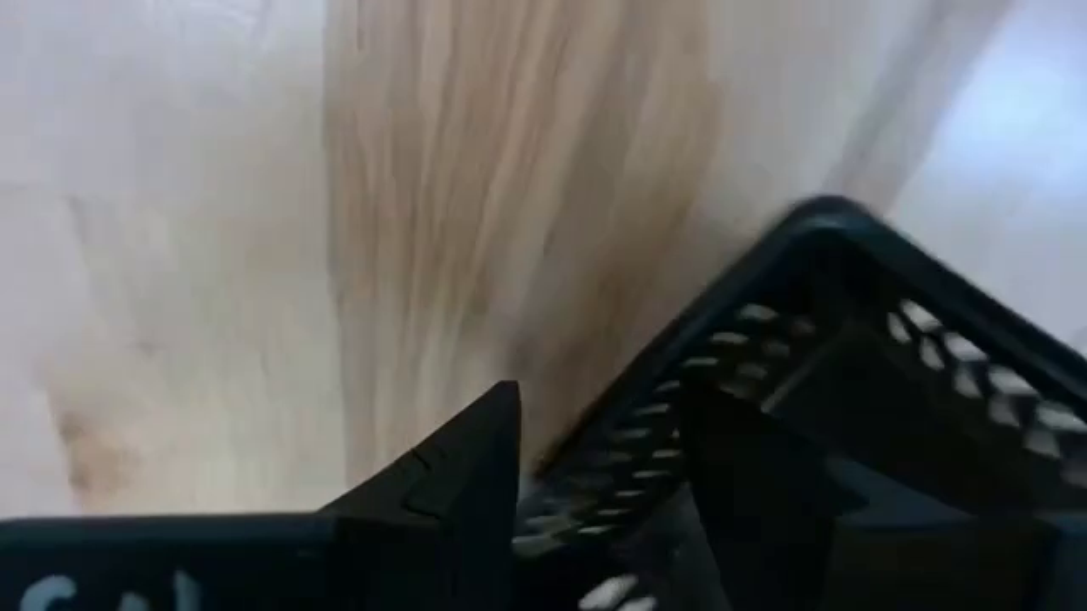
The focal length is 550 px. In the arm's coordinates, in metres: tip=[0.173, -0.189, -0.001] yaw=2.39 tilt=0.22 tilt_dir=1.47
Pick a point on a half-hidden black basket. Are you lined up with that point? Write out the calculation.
Half-hidden black basket: at (816, 391)
Where the gripper would land: (585, 364)
Error right in the picture ≈ 0.046 m
Error up in the picture ≈ -0.001 m
Picture right, in the arm's axes = (cos(yaw), sin(yaw)) = (cos(2.39), sin(2.39)) = (-0.731, 0.683)
Picture up, in the arm's axes = (-sin(yaw), cos(yaw)) = (-0.683, -0.731)
Move = error right · picture right + error up · picture up = 0.046 · (-0.731, 0.683) + (-0.001) · (-0.683, -0.731) = (-0.033, 0.032) m
New position = tip + move = (0.173, -0.189) + (-0.033, 0.032) = (0.140, -0.157) m
Distance to move = √((-0.033)² + 0.032²) = 0.046 m
Lined up (within 0.02 m)? 0.046 ≥ 0.02, so no
